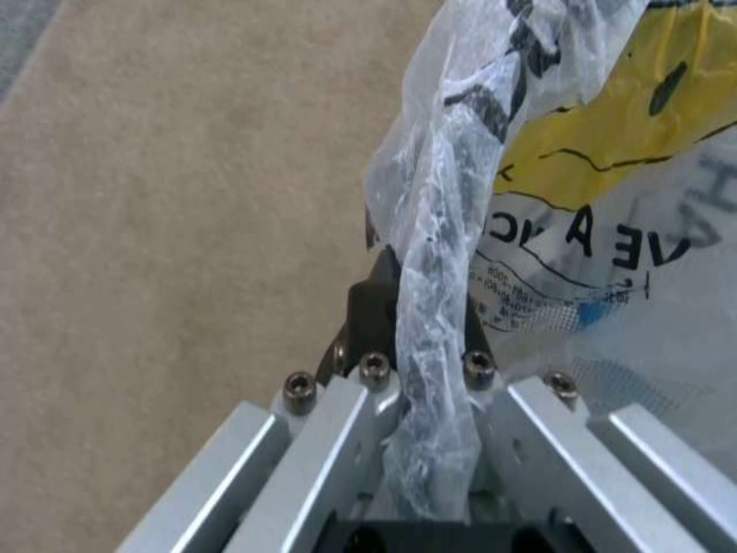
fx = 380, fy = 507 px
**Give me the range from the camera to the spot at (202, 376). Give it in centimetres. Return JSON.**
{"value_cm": 39.1}

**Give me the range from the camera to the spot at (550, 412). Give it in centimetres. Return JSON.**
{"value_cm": 8.0}

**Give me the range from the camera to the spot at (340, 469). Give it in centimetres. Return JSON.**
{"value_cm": 7.5}

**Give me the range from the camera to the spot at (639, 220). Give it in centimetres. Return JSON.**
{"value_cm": 17.6}

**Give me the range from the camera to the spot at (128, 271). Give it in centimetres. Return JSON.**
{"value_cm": 41.6}

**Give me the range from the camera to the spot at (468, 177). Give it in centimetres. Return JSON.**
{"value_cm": 10.4}

